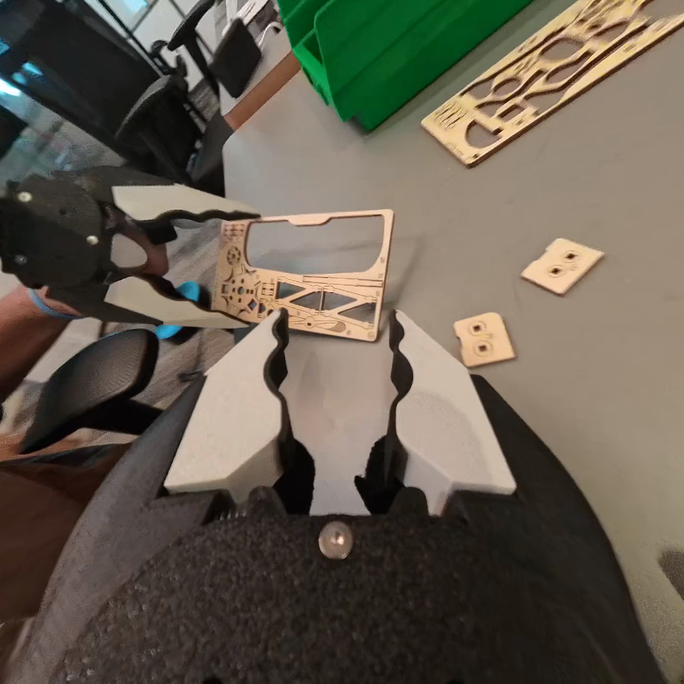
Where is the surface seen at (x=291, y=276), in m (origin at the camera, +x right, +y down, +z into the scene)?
(-0.040, -0.052, 0.229)

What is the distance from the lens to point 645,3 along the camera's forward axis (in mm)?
196

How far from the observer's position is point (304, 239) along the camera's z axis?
0.290 m

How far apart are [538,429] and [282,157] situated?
0.418 m

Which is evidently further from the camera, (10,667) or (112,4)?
(112,4)

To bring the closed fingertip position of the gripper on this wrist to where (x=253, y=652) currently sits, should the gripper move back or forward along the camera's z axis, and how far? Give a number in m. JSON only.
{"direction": "back", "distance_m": 0.114}

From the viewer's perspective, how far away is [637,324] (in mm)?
134

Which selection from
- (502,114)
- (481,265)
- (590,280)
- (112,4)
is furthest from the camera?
(112,4)

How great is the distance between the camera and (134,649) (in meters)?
0.039

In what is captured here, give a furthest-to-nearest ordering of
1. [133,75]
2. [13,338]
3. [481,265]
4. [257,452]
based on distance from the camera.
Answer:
[133,75] → [13,338] → [481,265] → [257,452]

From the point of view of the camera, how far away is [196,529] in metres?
0.054

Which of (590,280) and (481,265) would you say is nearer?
(590,280)

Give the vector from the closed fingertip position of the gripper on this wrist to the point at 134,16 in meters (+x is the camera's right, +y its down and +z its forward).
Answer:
(-2.322, -3.621, 3.054)

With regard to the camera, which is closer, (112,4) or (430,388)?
(430,388)

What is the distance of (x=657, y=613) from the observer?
0.329 ft

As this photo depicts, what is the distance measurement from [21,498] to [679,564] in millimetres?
405

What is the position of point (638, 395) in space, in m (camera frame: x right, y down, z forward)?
(0.129, 0.023, 0.124)

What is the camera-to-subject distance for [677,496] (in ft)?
0.355

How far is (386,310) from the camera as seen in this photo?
20.8cm

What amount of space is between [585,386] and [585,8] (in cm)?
29.6

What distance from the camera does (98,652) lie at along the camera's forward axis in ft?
0.126

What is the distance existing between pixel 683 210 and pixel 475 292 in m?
0.100

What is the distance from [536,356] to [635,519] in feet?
0.241

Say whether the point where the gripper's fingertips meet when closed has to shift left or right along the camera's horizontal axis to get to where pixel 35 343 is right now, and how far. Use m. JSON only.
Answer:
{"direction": "left", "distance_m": 0.311}

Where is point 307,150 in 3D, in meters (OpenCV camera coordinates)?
(-0.044, -0.241, 0.360)

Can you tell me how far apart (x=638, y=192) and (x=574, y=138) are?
2.41 inches

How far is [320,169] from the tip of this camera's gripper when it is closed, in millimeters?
253
